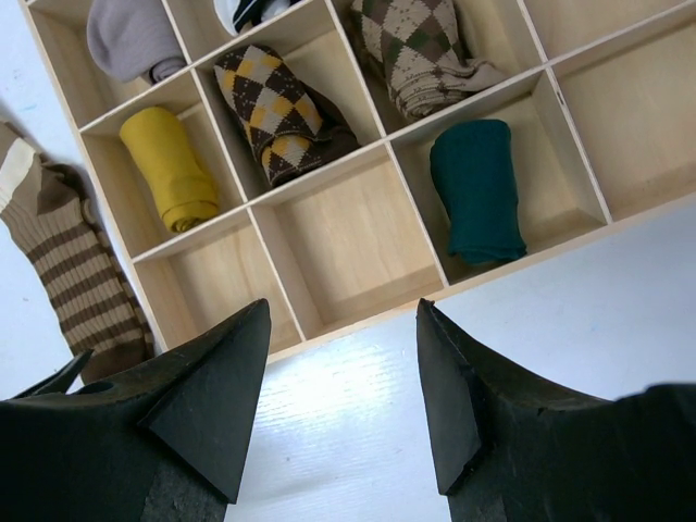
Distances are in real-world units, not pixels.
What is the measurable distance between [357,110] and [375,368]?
20.6 cm

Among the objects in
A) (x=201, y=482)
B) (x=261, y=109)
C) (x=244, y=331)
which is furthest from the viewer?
(x=261, y=109)

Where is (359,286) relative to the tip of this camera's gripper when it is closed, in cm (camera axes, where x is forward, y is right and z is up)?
(19.5, 0.7, -0.4)

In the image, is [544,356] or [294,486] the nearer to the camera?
[544,356]

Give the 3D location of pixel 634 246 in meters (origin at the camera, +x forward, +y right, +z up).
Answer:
(0.307, 0.202, 0.009)

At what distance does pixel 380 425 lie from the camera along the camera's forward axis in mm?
354

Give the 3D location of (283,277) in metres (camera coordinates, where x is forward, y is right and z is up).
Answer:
(0.313, -0.054, -0.014)

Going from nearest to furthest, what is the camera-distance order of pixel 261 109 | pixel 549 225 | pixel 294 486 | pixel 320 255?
pixel 261 109
pixel 549 225
pixel 320 255
pixel 294 486

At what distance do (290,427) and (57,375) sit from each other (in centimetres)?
19.9

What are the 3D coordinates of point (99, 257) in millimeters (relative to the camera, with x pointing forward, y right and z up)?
(382, -232, 2)

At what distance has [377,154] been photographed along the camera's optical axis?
1.037ft

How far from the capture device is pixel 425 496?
1.152ft

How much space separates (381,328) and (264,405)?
0.410 feet

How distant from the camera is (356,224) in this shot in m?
0.34

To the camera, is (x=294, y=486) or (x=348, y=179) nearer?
(x=348, y=179)

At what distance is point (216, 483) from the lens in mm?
95

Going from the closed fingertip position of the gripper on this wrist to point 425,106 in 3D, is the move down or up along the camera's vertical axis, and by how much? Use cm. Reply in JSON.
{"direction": "up", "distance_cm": 11.9}

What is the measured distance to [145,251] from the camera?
34.7 centimetres

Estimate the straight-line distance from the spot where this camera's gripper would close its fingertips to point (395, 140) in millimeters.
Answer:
175

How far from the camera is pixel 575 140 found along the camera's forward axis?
26.3cm

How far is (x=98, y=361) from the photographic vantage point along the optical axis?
39.0 centimetres

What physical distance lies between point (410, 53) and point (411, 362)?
227 mm

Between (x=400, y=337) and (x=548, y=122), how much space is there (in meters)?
0.19

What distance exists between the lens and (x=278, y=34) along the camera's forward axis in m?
0.31

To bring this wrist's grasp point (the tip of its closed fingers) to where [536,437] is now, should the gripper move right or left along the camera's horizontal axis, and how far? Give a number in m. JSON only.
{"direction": "right", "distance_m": 0.027}

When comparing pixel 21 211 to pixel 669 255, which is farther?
pixel 21 211

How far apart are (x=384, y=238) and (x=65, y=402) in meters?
0.29
